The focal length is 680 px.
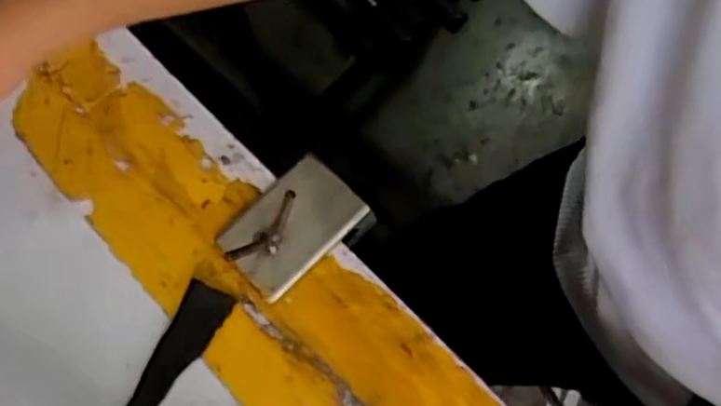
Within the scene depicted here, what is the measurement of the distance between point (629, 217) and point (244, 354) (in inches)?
8.98

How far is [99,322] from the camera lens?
416mm

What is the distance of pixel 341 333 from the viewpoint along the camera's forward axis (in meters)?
0.403

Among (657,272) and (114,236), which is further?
(114,236)

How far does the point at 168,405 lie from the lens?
39.8cm

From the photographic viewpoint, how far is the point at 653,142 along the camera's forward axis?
0.958ft

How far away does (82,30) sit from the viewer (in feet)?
1.309

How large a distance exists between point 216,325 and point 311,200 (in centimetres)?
9.4

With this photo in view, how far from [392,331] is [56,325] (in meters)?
0.205

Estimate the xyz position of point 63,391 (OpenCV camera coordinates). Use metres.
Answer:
(-0.176, 0.112, 0.405)

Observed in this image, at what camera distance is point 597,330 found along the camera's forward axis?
0.504 metres

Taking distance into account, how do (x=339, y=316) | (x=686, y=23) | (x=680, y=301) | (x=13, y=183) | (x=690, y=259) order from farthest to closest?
(x=13, y=183) > (x=339, y=316) > (x=680, y=301) > (x=690, y=259) > (x=686, y=23)

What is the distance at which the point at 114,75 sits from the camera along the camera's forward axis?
1.547 feet

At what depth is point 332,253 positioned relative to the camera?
41.8cm

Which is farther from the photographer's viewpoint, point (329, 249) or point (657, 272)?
point (329, 249)

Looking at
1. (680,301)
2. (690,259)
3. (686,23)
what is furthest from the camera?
(680,301)

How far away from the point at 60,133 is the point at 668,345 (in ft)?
1.335

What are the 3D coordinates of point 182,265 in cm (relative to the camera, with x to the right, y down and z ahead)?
(-11.0, 3.9, 42.1)

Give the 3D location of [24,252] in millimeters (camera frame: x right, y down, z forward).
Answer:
(-212, 32, 432)

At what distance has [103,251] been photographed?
1.414ft

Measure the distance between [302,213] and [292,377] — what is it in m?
0.098

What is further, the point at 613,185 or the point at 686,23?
the point at 613,185
